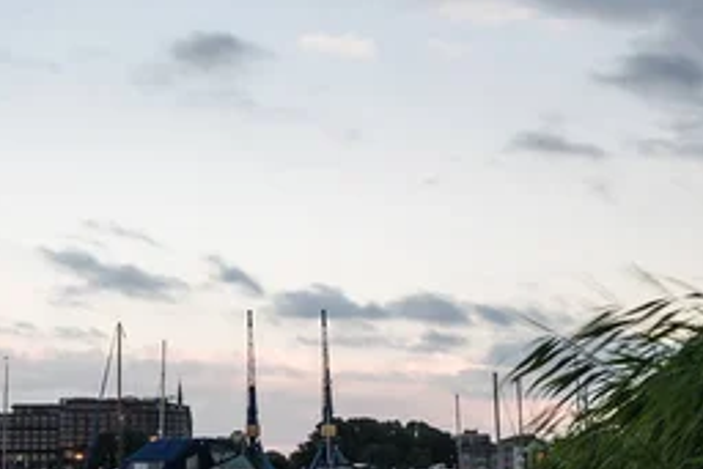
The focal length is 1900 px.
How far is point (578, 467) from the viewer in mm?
19263

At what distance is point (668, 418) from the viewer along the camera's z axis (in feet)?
57.5

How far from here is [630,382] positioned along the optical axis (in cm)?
1947

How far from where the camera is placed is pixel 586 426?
19723 mm

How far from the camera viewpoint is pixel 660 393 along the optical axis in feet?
58.3
